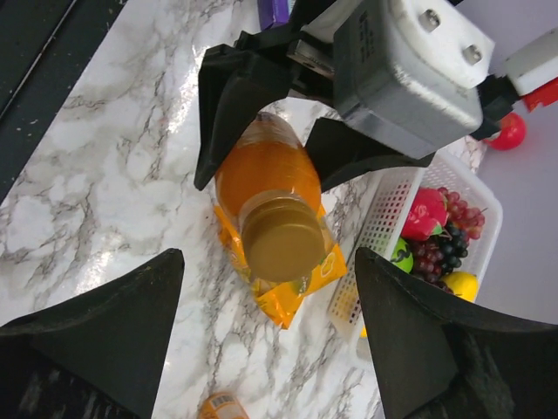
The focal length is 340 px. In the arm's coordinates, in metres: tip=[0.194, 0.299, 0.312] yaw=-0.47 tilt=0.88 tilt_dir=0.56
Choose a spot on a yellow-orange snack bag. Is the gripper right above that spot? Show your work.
Yellow-orange snack bag: pixel (280, 300)
Spot straight below the gripper: (257, 251)
Offset right in the image ≈ 0.153 m
Offset up in the image ≈ -0.142 m
Image right, in the arm's axes = (cos(yaw), sin(yaw)) = (cos(-0.47), sin(-0.47)) = (0.892, -0.453)
Image up, in the arm's axes = (-sin(yaw), cos(yaw)) = (0.453, 0.892)
Move = offset right · image right + offset up · image up = 0.153 · (0.892, -0.453) + (-0.142) · (0.453, 0.892) = (0.072, -0.196) m
Goal = tip + move = (0.194, 0.299) + (0.072, -0.196) = (0.266, 0.103) m
Distance to move = √(0.072² + (-0.196)²) = 0.209 m
Lined up (within 0.02 m)? 0.209 ≥ 0.02, so no
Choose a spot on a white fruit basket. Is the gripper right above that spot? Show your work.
White fruit basket: pixel (398, 183)
Spot straight below the gripper: (257, 251)
Offset right in the image ≈ 0.375 m
Offset up in the image ≈ 0.002 m
Image right, in the arm's axes = (cos(yaw), sin(yaw)) = (cos(-0.47), sin(-0.47)) = (0.892, -0.453)
Image up, in the arm's axes = (-sin(yaw), cos(yaw)) = (0.453, 0.892)
Move = offset right · image right + offset up · image up = 0.375 · (0.892, -0.453) + 0.002 · (0.453, 0.892) = (0.335, -0.168) m
Goal = tip + move = (0.194, 0.299) + (0.335, -0.168) = (0.529, 0.131) m
Distance to move = √(0.335² + (-0.168)²) = 0.375 m
Lined up (within 0.02 m)? 0.375 ≥ 0.02, so no
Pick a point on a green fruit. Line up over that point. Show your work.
Green fruit: pixel (402, 257)
Spot straight below the gripper: (257, 251)
Offset right in the image ≈ 0.353 m
Offset up in the image ≈ -0.109 m
Image right, in the arm's axes = (cos(yaw), sin(yaw)) = (cos(-0.47), sin(-0.47)) = (0.892, -0.453)
Image up, in the arm's axes = (-sin(yaw), cos(yaw)) = (0.453, 0.892)
Move = offset right · image right + offset up · image up = 0.353 · (0.892, -0.453) + (-0.109) · (0.453, 0.892) = (0.265, -0.257) m
Goal = tip + move = (0.194, 0.299) + (0.265, -0.257) = (0.459, 0.042) m
Distance to move = √(0.265² + (-0.257)²) = 0.369 m
Lined up before moving (within 0.02 m)? 0.369 ≥ 0.02, so no
